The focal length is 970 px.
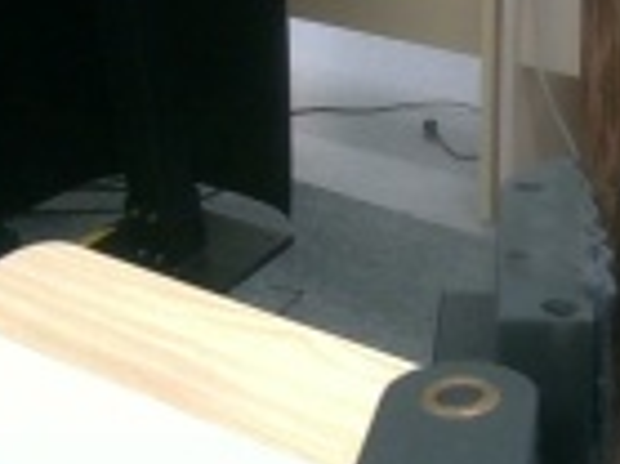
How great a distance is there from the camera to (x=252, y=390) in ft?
1.584

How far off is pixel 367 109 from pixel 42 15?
0.949m

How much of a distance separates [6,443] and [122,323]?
0.113 meters

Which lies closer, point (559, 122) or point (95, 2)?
point (95, 2)

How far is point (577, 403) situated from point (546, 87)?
1804 millimetres

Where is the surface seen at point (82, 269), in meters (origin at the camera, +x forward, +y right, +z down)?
(0.594, -0.125, 0.021)

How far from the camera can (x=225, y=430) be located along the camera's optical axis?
0.432 m

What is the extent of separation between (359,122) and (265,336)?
1.812 m

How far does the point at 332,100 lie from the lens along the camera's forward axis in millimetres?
2433

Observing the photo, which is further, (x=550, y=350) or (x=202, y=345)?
(x=202, y=345)

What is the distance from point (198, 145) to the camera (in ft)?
5.483

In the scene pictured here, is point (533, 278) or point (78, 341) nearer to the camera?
point (533, 278)

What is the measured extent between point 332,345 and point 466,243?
1.324 meters

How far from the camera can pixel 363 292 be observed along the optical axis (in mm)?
1683

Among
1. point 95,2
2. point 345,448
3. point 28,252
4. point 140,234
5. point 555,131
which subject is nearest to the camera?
point 345,448

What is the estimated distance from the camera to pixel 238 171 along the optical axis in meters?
1.636

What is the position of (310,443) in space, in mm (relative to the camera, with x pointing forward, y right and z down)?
(446, 2, 94)

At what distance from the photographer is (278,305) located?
1.667 metres

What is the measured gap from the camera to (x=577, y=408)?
0.074 meters

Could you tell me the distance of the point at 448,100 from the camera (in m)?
2.391

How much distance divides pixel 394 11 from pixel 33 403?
4.755 ft

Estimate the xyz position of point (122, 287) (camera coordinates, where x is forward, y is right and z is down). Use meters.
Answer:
(0.572, -0.099, 0.030)

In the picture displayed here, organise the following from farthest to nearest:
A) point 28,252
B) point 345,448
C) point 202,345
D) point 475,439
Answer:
point 28,252 > point 202,345 > point 345,448 > point 475,439
